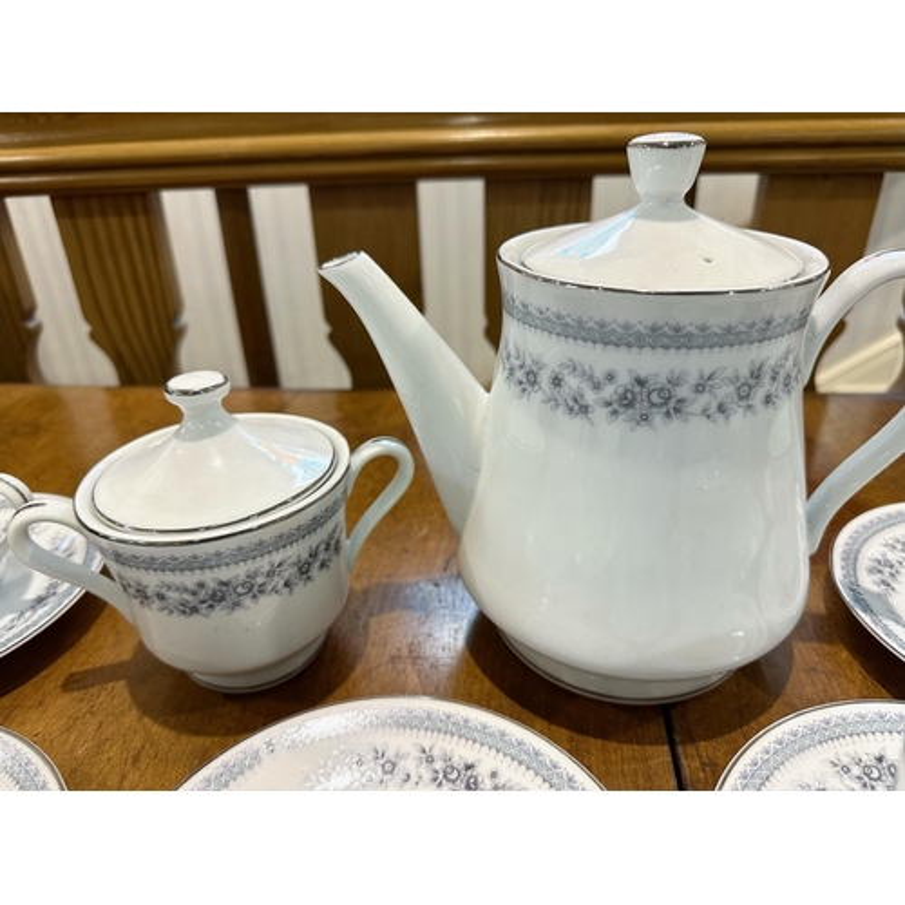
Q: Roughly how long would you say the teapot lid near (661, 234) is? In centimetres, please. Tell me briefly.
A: The true length of the teapot lid near (661, 234), not its pixel size, is 9 centimeters.
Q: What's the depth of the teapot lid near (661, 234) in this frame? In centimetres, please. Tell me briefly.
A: The teapot lid near (661, 234) has a depth from the camera of 36 centimeters.
